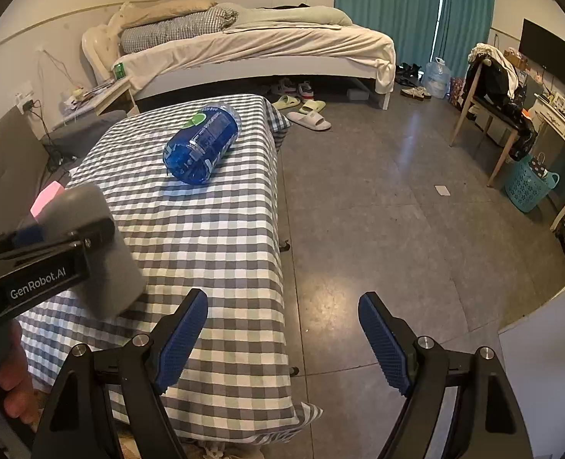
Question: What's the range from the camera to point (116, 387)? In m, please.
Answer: 0.138 metres

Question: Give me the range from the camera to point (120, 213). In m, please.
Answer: 0.265 metres

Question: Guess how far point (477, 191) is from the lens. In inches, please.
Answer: 40.6 inches

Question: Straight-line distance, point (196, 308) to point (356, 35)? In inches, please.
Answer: 68.6 inches

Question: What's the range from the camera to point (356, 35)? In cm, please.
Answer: 111.4 centimetres

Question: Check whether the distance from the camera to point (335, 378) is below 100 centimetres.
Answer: Yep

